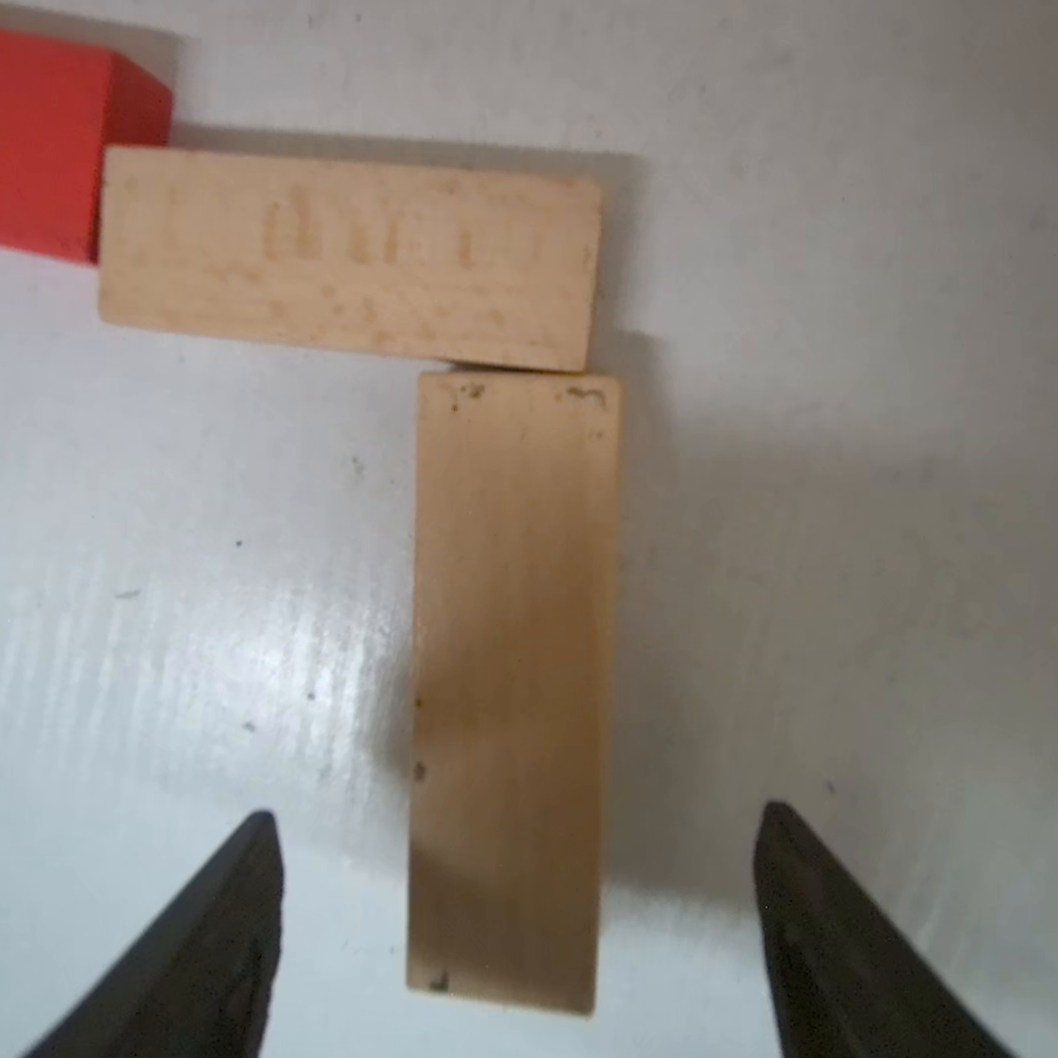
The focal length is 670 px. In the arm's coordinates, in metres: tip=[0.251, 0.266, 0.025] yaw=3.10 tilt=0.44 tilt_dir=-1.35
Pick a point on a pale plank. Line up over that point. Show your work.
Pale plank: pixel (508, 693)
Spot straight below the gripper: (505, 853)
Error right in the picture ≈ 0.001 m
Error up in the picture ≈ 0.022 m
Picture right, in the arm's axes = (cos(yaw), sin(yaw)) = (cos(3.10), sin(3.10)) = (-0.999, 0.042)
Picture up, in the arm's axes = (-sin(yaw), cos(yaw)) = (-0.042, -0.999)
Move = error right * picture right + error up * picture up = 0.001 * (-0.999, 0.042) + 0.022 * (-0.042, -0.999) = (-0.002, -0.022) m
Target = tip + move = (0.251, 0.266) + (-0.002, -0.022) = (0.249, 0.244) m
Distance to move = sqrt((-0.002)^2 + (-0.022)^2) = 0.022 m
Lined up already (within 0.02 m)? 0.022 >= 0.02, so no
